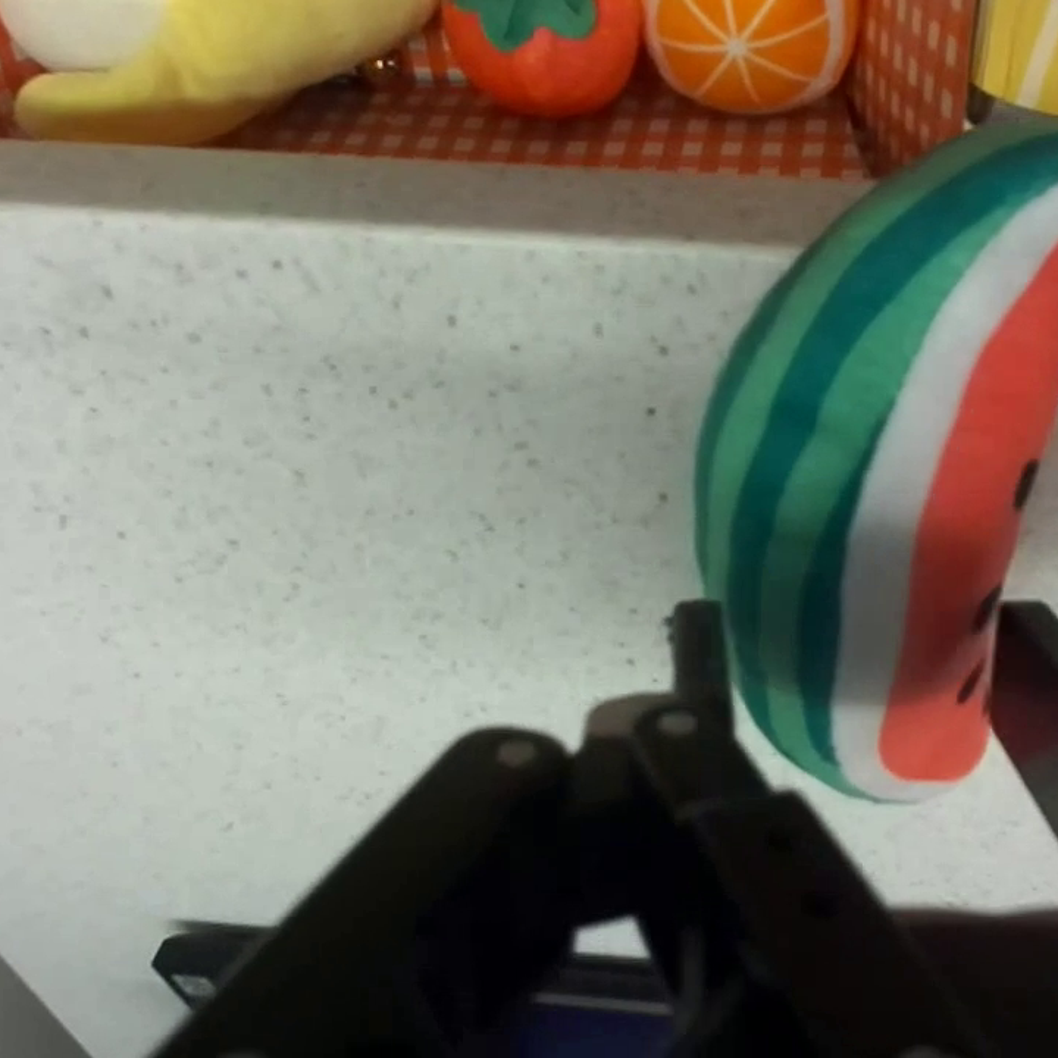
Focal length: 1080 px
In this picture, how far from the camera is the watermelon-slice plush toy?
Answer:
~14.2cm
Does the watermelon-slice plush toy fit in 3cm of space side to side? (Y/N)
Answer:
N
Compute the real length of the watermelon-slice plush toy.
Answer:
~10.5cm
